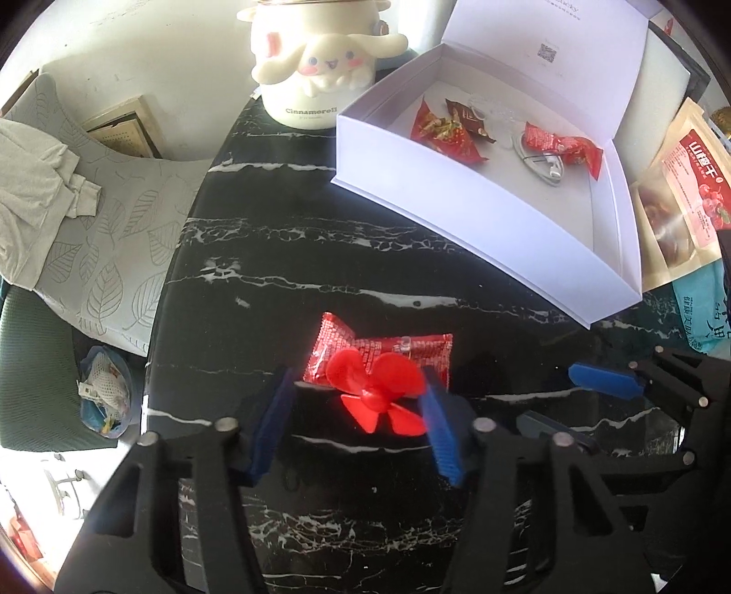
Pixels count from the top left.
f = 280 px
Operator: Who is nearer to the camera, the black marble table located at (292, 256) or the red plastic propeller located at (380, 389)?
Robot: the red plastic propeller
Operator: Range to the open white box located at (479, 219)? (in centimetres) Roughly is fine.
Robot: 14 cm
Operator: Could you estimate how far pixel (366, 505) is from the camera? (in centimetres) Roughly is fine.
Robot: 12 cm
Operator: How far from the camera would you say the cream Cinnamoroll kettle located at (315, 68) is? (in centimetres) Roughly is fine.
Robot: 13 cm
